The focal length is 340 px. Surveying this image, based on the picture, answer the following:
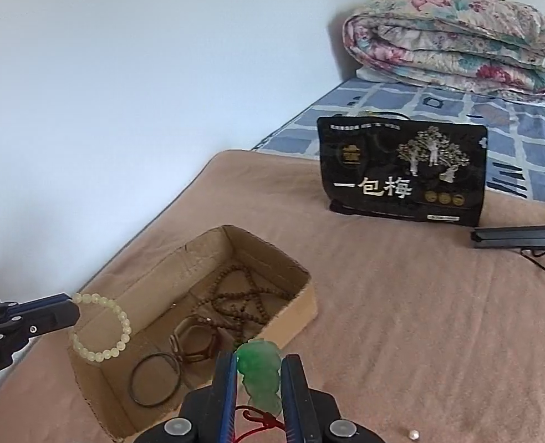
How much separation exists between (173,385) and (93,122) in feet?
1.39

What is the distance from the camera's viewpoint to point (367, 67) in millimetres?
1051

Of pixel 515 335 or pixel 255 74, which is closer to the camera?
pixel 515 335

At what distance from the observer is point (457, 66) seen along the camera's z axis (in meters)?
0.87

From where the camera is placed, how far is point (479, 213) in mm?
415

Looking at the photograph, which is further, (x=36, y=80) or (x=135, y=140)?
(x=135, y=140)

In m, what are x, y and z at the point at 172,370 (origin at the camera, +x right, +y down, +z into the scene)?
(-0.112, 0.166, 0.346)

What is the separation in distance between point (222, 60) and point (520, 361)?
0.74m

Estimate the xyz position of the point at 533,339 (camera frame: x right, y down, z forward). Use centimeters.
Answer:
(29.5, 11.6, 28.1)

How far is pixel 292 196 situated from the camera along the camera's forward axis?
577 millimetres

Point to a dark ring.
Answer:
[155,379]

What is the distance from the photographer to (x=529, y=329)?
293 millimetres

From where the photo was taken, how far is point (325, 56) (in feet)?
3.35

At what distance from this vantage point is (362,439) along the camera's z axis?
0.07 m

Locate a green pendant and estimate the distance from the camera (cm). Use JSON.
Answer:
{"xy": [261, 375], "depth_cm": 11.4}

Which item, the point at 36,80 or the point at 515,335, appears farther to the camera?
the point at 36,80

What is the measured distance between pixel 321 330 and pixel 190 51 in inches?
22.45

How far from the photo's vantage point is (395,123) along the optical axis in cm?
41.5

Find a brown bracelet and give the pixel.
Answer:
[198, 344]

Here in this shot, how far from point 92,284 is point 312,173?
428mm
